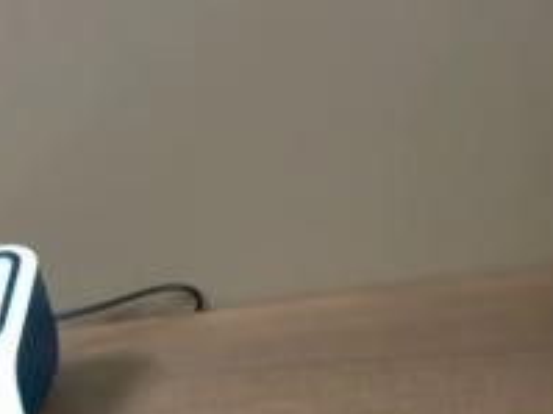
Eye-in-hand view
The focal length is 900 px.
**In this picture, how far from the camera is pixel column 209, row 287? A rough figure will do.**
645 millimetres

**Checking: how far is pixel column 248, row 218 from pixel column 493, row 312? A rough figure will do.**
177 millimetres

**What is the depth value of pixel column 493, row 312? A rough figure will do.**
566 millimetres

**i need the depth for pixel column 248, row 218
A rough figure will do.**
625 millimetres

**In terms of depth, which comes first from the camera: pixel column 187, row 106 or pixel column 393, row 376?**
pixel column 393, row 376

